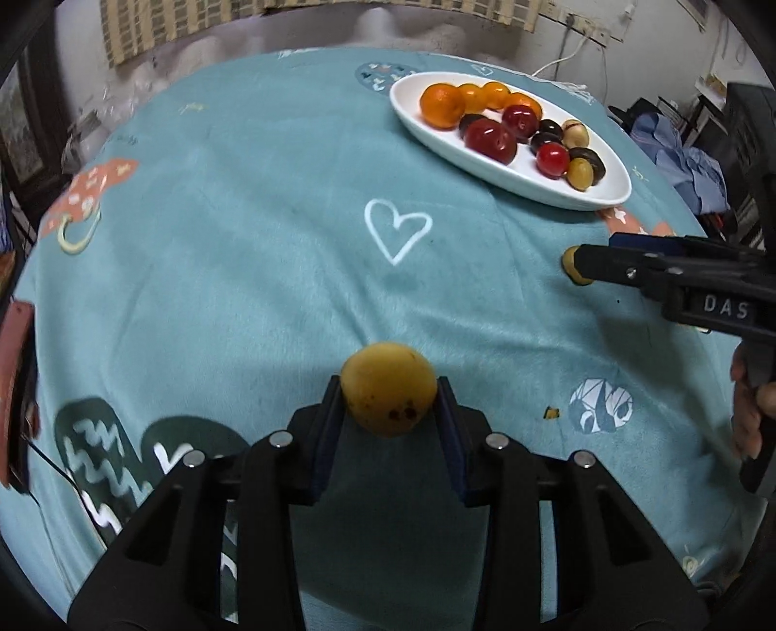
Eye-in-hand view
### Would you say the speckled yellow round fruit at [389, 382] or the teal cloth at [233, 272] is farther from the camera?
the teal cloth

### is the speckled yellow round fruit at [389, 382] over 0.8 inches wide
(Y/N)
Y

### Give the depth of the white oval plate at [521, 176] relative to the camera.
approximately 16.6 centimetres

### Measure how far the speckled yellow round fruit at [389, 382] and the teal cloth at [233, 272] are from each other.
approximately 11.0 centimetres

